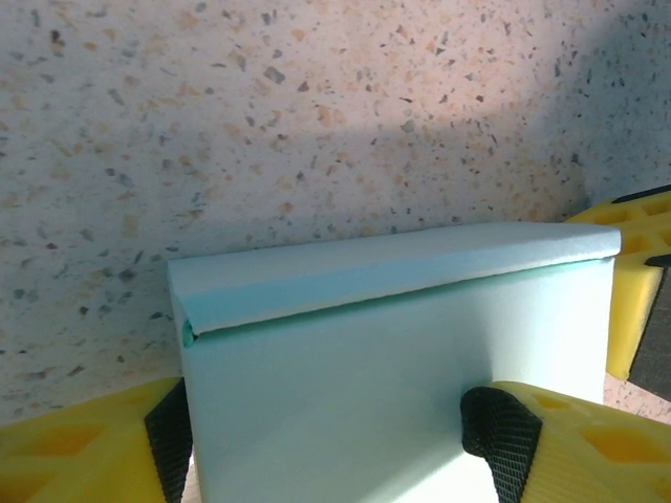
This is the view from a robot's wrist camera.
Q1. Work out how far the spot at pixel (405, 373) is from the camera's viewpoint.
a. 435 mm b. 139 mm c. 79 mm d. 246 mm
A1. c

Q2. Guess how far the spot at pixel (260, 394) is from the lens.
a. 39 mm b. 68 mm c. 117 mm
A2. b

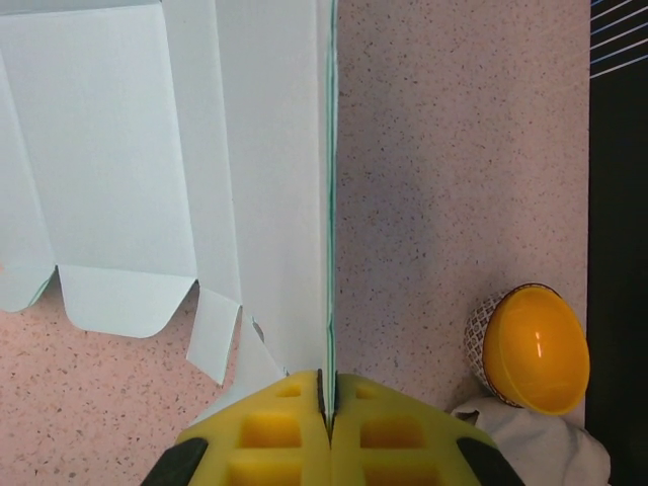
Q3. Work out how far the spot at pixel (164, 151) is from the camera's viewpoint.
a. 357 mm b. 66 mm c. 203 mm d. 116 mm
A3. c

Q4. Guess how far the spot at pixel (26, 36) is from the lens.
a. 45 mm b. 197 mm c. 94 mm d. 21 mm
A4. b

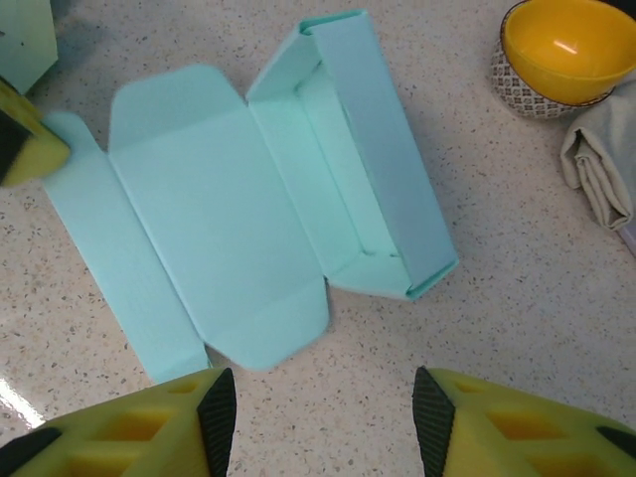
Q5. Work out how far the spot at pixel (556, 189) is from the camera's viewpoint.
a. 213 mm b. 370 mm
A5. b

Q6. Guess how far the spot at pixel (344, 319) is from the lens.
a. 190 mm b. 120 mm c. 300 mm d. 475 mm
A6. c

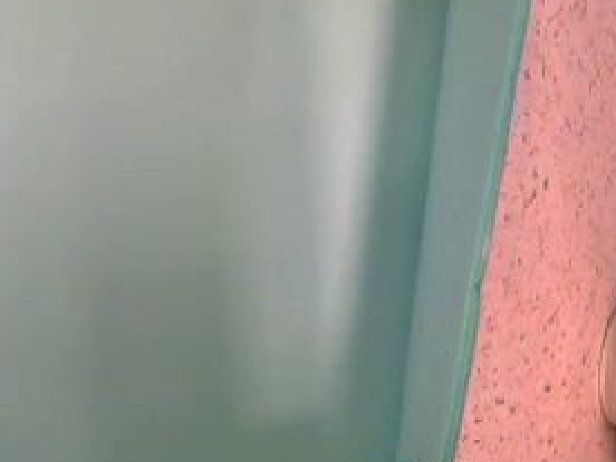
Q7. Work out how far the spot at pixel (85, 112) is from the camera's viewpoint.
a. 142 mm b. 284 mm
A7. a

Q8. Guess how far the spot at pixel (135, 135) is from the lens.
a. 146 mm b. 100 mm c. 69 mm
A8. a

